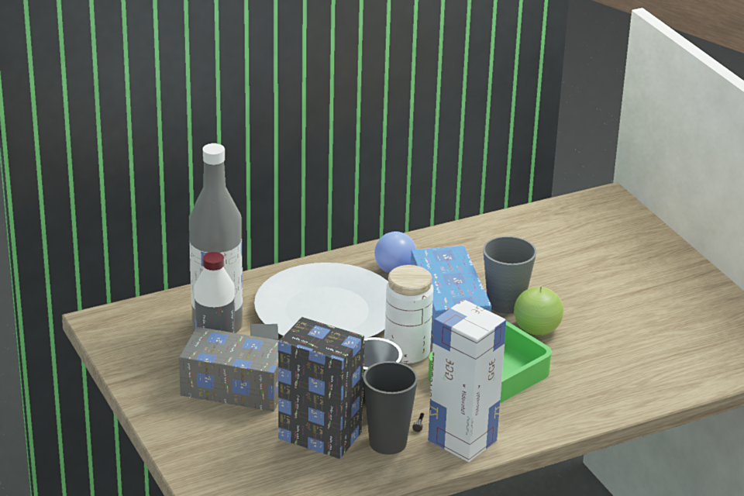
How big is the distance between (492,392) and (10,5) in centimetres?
93.3

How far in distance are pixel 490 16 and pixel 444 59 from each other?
0.350ft

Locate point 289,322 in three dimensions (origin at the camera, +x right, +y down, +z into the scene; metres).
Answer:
(-0.124, 0.112, 2.852)

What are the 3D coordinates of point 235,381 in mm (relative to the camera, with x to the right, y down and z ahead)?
(-192, 188, 2664)

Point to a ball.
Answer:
[394, 251]

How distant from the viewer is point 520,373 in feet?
8.887

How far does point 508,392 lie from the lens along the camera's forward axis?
2.709m

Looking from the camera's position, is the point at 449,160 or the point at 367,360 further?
the point at 449,160

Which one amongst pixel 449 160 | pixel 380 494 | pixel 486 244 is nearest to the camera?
pixel 380 494

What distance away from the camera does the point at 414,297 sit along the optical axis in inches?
106.95

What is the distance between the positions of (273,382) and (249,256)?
64.6 centimetres

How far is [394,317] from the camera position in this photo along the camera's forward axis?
274.0cm

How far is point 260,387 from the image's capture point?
265.9cm

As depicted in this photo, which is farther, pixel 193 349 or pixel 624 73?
pixel 624 73

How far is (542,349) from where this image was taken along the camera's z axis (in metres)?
2.763

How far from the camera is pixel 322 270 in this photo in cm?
296.1

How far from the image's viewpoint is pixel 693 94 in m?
2.979

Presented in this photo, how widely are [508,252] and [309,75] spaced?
0.481 meters
